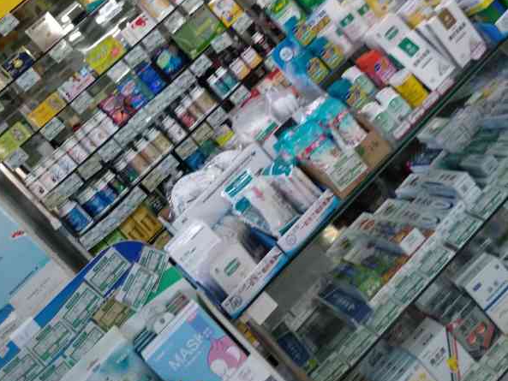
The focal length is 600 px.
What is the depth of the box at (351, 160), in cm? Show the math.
Edges: (318, 182), (373, 129)
Actual span ≈ 17.5 cm
Span in the image = √((373 − 318)² + (182 − 129)²) = 76 px
Distance from the camera = focal length × actual span ÷ span in the image = 600 × 17.5 ÷ 76 = 138.2 cm
